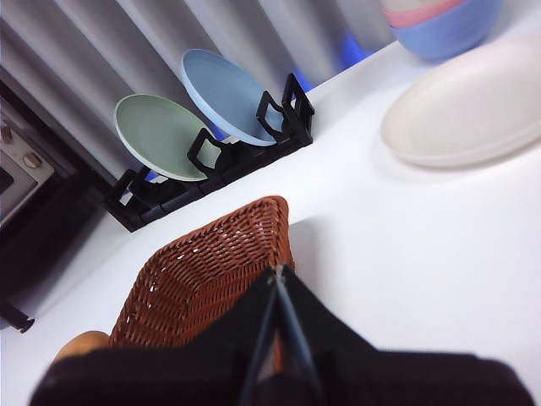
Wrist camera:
Counting only the direction the gripper points, the white plate at x=472, y=112 is ahead of the jaw tips by 318 mm.
Counting only the direction the gripper points, the basket at x=194, y=278 is ahead of the jaw tips by 274 mm.
The lateral correction needed for the basket at x=194, y=278 is to the left.
The in-plane displacement between the gripper axis and the white plate at x=472, y=112 amounts to 211 mm to the right and 12 mm up.
